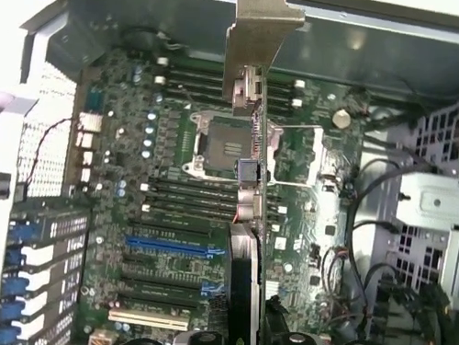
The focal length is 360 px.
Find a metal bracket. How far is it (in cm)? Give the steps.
Location: (434, 202)
Edges: (441, 230), (450, 177)
Apparent size = sqrt((450 - 441)^2 + (230 - 177)^2) = 54 px
Physical size: about 4.9 cm
Distance = focal length * physical size / apparent size = 360 * 4.9 / 54 = 32.7 cm
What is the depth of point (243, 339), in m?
0.133
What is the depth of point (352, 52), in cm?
31.1
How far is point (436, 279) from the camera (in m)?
0.336
